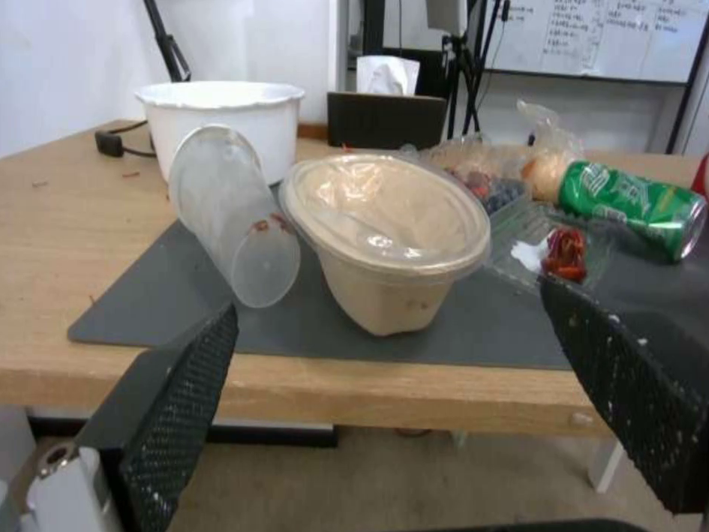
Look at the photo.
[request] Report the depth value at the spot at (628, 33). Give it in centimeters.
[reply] 231.0cm
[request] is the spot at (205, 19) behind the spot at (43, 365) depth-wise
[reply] Yes
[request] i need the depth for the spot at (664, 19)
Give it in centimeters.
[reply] 227.8cm
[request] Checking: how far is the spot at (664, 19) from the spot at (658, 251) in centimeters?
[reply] 272.9cm
